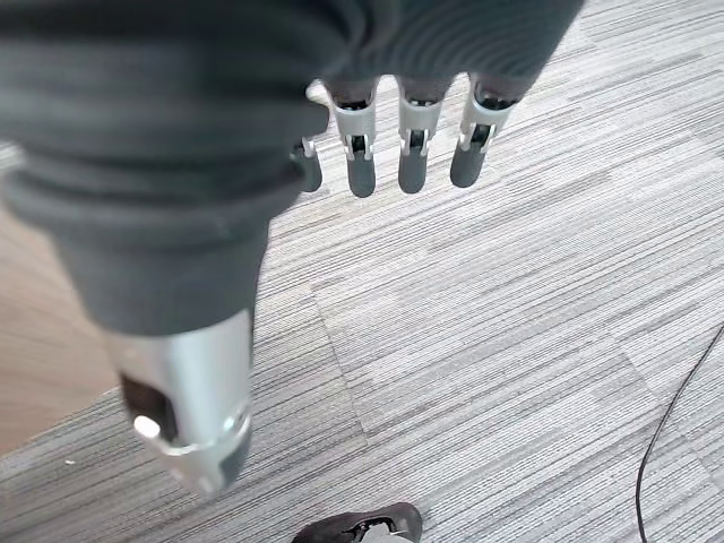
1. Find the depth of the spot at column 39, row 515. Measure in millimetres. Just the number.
504
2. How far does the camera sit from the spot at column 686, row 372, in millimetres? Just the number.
522
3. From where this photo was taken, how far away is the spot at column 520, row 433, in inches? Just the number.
19.9
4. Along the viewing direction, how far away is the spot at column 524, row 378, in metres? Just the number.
0.535
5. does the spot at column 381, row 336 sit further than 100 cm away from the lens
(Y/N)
N
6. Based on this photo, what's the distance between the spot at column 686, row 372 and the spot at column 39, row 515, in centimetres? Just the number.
95.9
